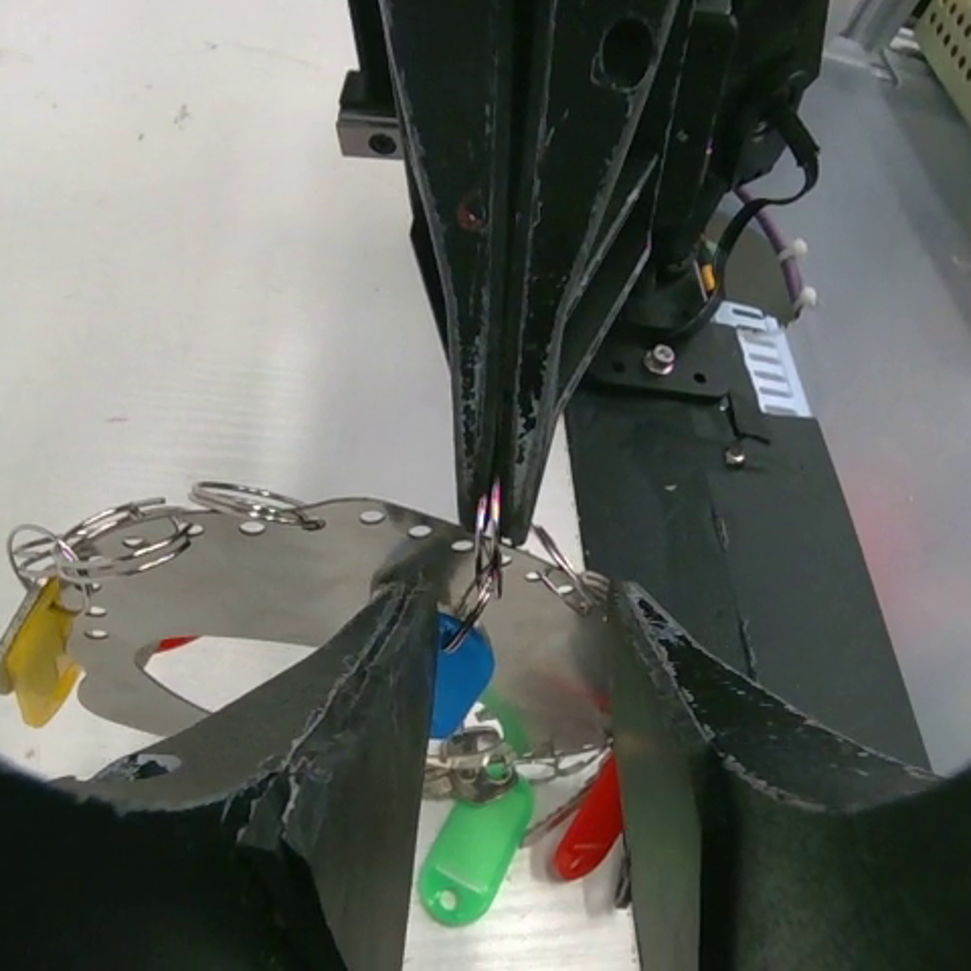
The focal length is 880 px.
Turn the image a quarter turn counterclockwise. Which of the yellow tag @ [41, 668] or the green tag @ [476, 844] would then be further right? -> The green tag.
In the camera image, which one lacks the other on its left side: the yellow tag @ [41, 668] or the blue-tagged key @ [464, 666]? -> The yellow tag.
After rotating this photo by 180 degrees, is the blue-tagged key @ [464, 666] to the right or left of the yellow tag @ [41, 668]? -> Left.
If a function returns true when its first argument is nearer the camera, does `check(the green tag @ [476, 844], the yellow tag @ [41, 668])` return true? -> No.
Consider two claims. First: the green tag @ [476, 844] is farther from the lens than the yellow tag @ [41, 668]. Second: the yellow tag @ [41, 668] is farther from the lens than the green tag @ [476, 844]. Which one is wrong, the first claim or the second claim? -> The second claim.
